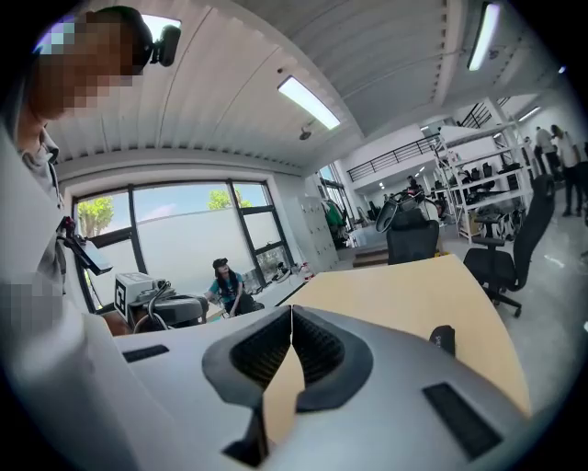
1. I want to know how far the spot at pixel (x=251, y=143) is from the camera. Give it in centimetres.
approximately 212.3 centimetres
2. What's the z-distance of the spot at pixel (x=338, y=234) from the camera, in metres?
approximately 4.085 metres
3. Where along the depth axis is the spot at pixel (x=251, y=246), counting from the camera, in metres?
approximately 2.575 metres
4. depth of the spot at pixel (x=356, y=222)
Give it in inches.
approximately 200.6 inches
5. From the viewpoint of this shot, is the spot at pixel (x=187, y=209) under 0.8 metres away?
no
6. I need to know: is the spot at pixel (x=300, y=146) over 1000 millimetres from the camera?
yes
